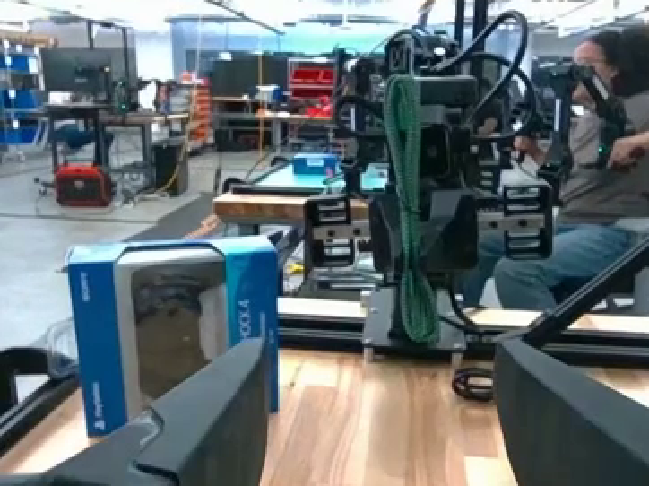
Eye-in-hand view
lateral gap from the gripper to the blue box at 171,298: left by 169 mm
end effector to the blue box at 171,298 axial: 388 mm
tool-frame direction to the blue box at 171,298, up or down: down
